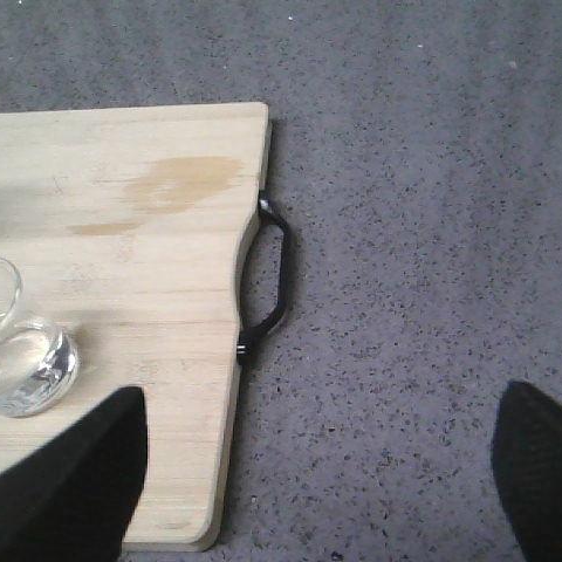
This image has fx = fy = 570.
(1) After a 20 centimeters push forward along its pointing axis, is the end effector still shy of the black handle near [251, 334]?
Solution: no
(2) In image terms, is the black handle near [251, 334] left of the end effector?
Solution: yes
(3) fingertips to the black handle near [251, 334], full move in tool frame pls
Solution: 3.7 centimeters to the left / 5.9 centimeters down / 15.6 centimeters forward
